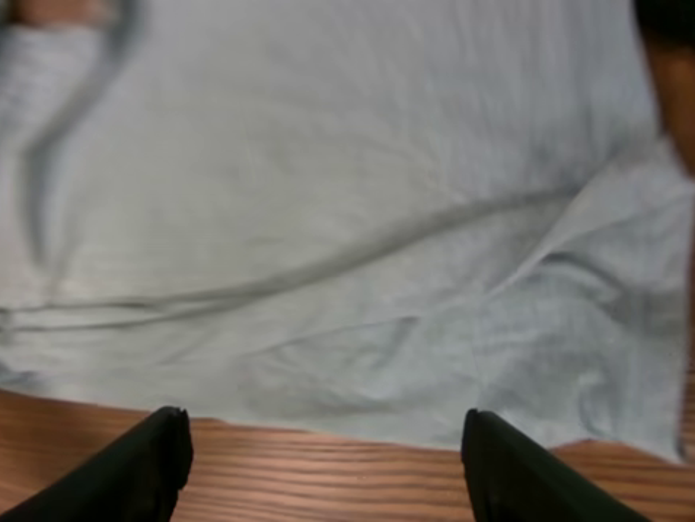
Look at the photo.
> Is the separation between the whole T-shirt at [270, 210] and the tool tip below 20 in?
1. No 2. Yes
2.
